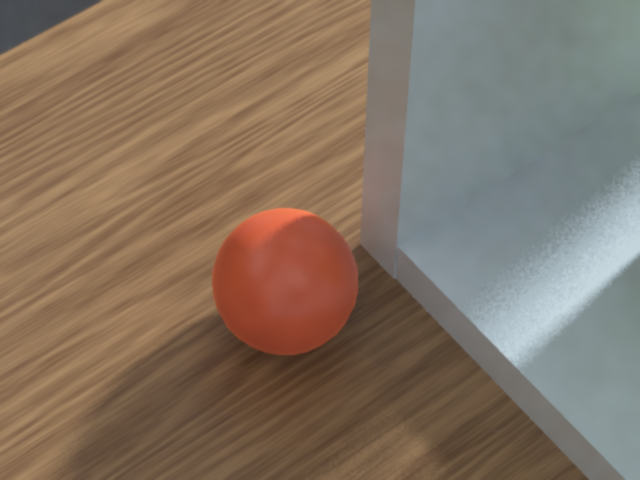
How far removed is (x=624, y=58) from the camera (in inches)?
18.88

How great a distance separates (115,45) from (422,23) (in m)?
0.163

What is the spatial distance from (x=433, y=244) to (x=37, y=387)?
116 millimetres

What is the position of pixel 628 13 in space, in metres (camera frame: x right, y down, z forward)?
(0.085, -0.062, 0.462)

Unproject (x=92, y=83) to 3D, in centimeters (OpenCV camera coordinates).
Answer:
(-7.1, -4.9, 52.3)

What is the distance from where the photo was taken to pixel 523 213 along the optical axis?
18.71 inches

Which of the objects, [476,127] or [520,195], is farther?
[520,195]

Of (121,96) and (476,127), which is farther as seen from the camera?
(121,96)

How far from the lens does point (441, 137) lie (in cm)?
44.1

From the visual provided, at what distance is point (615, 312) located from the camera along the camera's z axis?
0.456 m

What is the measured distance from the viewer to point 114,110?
517 millimetres

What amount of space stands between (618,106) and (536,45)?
67 mm

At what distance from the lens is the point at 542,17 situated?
0.432 metres

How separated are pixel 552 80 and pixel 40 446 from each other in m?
0.171

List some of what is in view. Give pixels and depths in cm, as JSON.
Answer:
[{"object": "ball", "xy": [285, 281], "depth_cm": 43.6}]

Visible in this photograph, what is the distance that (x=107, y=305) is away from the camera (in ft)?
1.557

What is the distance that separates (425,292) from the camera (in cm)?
46.9
